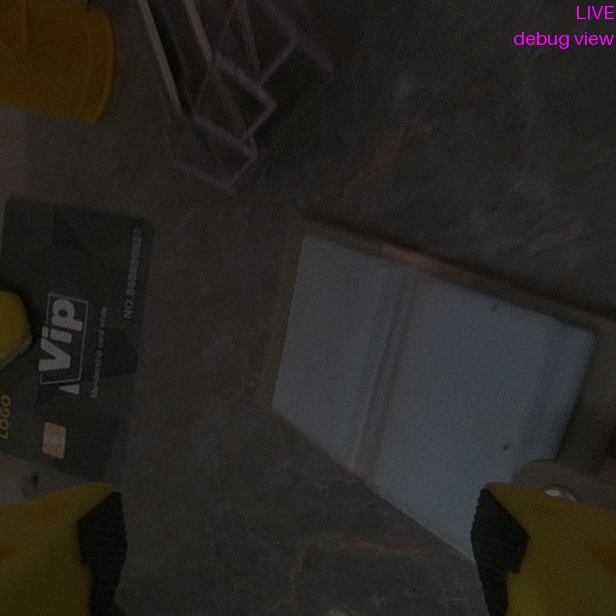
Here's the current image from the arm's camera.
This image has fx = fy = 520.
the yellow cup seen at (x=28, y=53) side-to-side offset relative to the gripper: 196 millimeters to the left
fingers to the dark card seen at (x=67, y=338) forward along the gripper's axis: 73 millimeters
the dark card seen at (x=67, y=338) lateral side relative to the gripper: left
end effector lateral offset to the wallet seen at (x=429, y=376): 50 millimeters to the right
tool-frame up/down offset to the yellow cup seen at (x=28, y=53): 79 millimeters up
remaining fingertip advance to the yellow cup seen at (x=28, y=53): 349 millimeters
